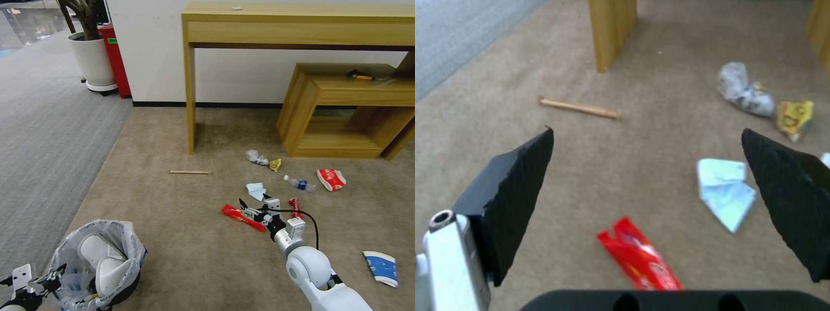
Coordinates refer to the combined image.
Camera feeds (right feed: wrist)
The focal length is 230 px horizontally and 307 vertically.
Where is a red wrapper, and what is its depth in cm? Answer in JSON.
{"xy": [639, 261], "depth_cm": 36.4}
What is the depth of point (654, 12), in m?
1.05
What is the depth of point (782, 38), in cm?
80.7
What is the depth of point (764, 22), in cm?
89.6
